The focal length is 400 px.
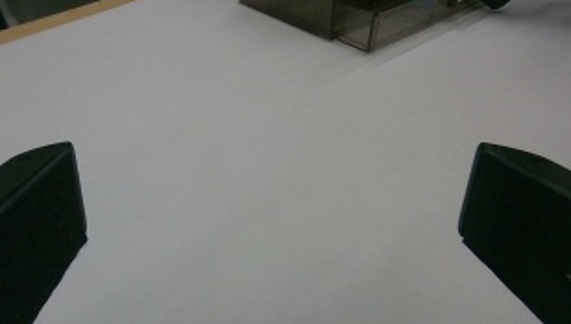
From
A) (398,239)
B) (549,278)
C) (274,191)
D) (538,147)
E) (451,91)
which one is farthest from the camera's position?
(451,91)

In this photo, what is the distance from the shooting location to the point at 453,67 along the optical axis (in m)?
0.320

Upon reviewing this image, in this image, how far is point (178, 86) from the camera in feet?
0.984

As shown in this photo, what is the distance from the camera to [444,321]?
159 millimetres

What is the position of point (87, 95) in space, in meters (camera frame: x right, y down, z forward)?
(-0.150, -0.051, 0.291)

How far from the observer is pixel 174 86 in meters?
0.300

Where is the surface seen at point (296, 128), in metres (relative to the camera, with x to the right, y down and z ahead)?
(0.006, -0.021, 0.258)

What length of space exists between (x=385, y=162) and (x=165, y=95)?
163 mm

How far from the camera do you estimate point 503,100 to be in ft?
0.930

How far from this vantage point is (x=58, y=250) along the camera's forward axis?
7.5 centimetres

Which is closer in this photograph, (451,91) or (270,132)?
(270,132)

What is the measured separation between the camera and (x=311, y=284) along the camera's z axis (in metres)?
0.171

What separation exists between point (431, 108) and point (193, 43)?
21.2cm

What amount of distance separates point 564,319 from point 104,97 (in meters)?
0.293

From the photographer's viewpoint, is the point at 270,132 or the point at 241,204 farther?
the point at 270,132

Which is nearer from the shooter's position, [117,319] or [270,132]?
[117,319]

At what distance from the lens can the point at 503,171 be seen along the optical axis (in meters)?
0.086

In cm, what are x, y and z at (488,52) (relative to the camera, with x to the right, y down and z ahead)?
(16.1, -8.7, 34.1)

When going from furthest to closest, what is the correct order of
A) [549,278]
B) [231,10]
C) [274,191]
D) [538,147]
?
[231,10] → [538,147] → [274,191] → [549,278]

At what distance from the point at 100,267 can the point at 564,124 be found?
27.7 centimetres

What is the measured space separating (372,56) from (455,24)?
0.349ft

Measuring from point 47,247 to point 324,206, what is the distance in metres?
0.149

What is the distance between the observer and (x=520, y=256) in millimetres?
84
